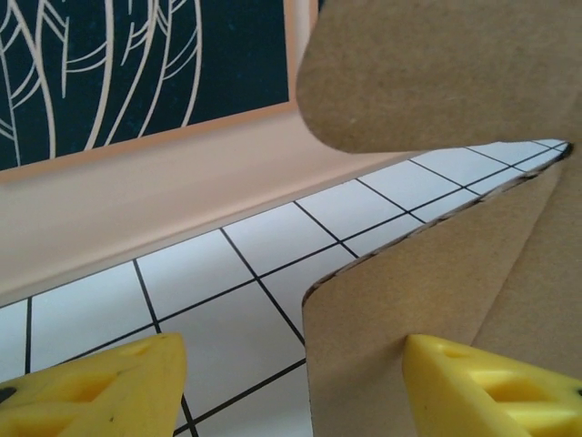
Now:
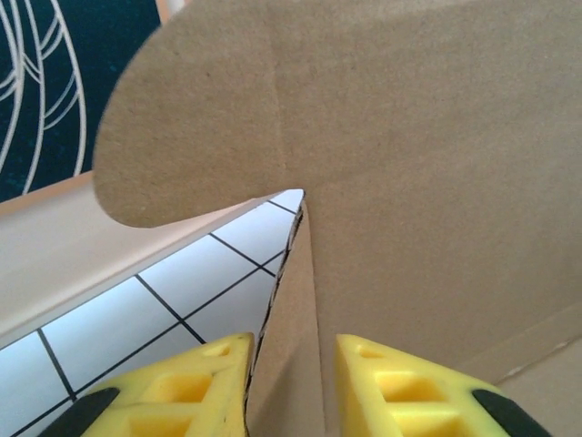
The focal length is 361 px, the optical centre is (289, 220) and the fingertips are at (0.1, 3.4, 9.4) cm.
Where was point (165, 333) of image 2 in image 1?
[237, 288]
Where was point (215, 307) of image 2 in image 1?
[290, 272]
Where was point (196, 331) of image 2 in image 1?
[270, 291]
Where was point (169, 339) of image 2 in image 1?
[237, 294]
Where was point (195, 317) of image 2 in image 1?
[270, 277]
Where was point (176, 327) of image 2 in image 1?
[250, 284]
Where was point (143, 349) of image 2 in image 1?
[213, 299]
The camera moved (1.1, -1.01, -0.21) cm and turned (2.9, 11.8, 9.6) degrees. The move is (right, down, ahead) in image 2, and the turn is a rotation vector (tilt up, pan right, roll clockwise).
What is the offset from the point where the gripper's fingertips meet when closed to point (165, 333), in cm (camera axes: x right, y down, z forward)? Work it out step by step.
Match in image 1: (237, 288)
Lens distortion: small, but there's too little parallax to triangulate reliably
Estimated depth ≈ 32.7 cm
Right of the camera = (x - centre x) * depth / focal length = (165 - 289) * 32.7 / 361 = -11.2 cm
Down from the camera = (y - centre y) * depth / focal length = (333 - 220) * 32.7 / 361 = 10.2 cm
Offset = (right, down, depth) - fingertips = (-11.2, 10.2, 32.7) - (0.1, 3.4, 9.4) = (-11.3, 6.8, 23.3) cm
Would closing now pinch that exact spot? no
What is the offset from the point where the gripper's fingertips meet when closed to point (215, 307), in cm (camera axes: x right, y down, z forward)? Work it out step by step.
Match in image 1: (290, 272)
Lens distortion: small, but there's too little parallax to triangulate reliably
Estimated depth ≈ 34.9 cm
Right of the camera = (x - centre x) * depth / focal length = (215 - 289) * 34.9 / 361 = -7.2 cm
Down from the camera = (y - centre y) * depth / focal length = (307 - 220) * 34.9 / 361 = 8.4 cm
Offset = (right, down, depth) - fingertips = (-7.2, 8.4, 34.9) - (0.1, 3.4, 9.4) = (-7.3, 5.0, 25.5) cm
Would closing now pinch that exact spot? no
